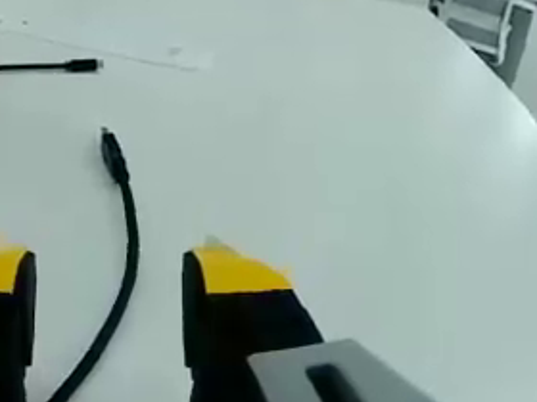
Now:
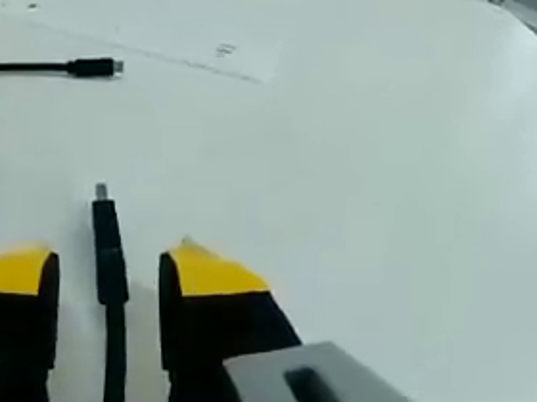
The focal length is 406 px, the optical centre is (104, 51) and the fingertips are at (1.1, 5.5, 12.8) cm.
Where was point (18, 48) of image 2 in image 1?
[22, 54]
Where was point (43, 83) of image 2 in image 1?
[47, 77]
